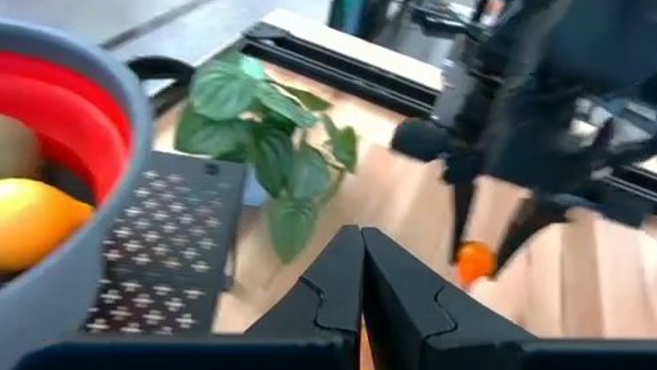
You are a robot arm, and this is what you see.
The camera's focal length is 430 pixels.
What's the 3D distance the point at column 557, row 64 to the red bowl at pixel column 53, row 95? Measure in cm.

I get 28 centimeters.

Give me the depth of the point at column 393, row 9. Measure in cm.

The camera is 244 centimeters from the point at column 393, row 9.

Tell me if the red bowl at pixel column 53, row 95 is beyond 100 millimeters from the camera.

Yes.

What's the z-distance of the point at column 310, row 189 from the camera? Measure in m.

The depth is 0.38 meters.

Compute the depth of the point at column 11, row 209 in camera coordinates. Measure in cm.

Looks like 18 centimeters.

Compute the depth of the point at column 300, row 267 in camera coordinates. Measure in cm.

41 centimeters, roughly.

